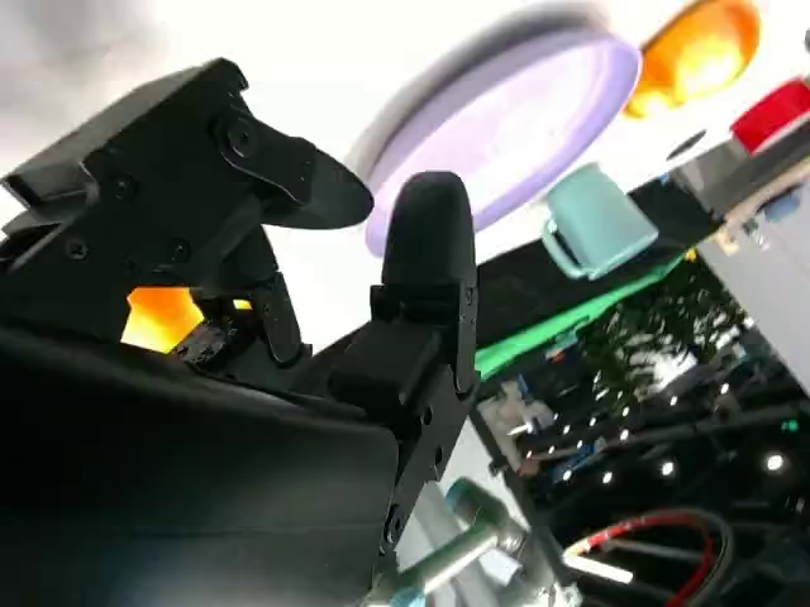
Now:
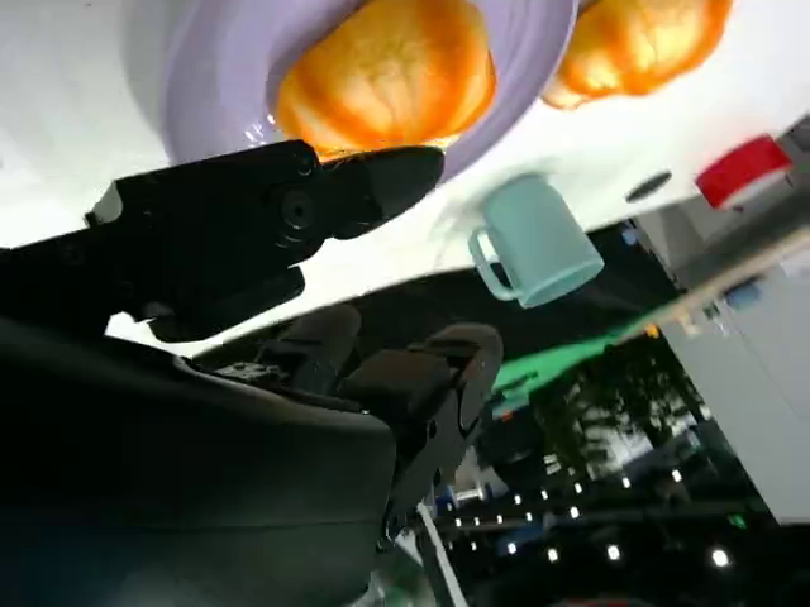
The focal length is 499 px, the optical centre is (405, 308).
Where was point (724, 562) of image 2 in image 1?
[779, 465]
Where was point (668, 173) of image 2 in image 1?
[704, 131]
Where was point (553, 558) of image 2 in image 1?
[607, 480]
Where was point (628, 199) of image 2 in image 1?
[668, 158]
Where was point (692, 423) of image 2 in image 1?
[736, 334]
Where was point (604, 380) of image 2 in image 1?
[643, 305]
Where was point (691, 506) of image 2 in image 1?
[741, 416]
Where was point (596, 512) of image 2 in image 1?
[646, 432]
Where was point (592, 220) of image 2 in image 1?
[636, 182]
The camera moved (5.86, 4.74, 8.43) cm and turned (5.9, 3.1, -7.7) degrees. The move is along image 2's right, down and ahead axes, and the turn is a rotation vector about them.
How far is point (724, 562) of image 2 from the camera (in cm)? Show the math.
Match in image 1: (779, 465)
Lens distortion: small
Corrected for the turn = (779, 465) rotated by (-5.9, -3.1, 7.7) degrees = (726, 564)
Disparity in x = 726 - 724 = 2 px, too small to triangulate
Depth ≈ 374.9 cm
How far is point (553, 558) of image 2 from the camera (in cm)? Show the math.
Match in image 1: (607, 480)
Lens distortion: small
Corrected for the turn = (607, 480) rotated by (-5.9, -3.1, 7.7) degrees = (556, 561)
Disparity in x = 556 - 553 = 3 px, too small to triangulate
Depth ≈ 433.8 cm
